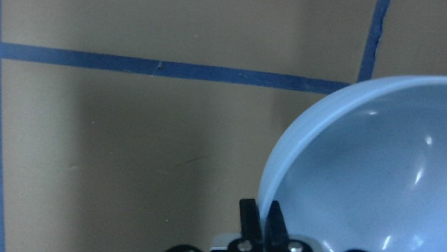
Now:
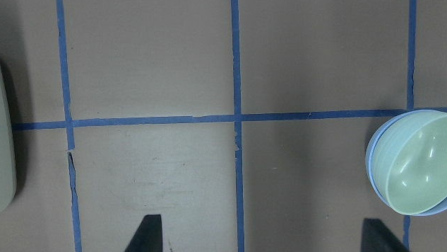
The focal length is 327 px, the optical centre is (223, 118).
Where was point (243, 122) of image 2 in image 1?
[5, 61]
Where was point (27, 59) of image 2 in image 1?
out of view
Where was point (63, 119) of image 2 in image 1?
out of view
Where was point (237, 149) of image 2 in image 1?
out of view
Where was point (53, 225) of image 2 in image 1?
out of view
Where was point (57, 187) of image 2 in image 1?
out of view
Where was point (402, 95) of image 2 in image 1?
[353, 55]
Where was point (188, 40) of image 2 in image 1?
out of view
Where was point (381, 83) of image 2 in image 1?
[318, 23]
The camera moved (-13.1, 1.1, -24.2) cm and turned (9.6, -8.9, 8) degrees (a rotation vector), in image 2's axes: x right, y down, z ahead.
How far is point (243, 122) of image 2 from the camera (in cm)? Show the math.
Same point in image 1: (5, 61)
Lens distortion: small
With the camera's turn undone = (5, 61) rotated by (-9.6, 8.9, -8) degrees = (72, 143)
Parallax in x = 72 - 243 = -171 px
Pixels from centre = 72 - 223 = -151 px
Depth = (focal length * move right - pixels from centre * move ahead) / parallax = (327 * (-13.1) - (-151) * (-24.2)) / (-171) = (-4283.7 - 3654.2) / (-171) = -7937.9 / (-171) = 46.4 cm
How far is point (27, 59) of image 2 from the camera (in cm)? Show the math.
Same point in image 1: out of view, so can't triangulate
Estimated depth: about 46.0 cm
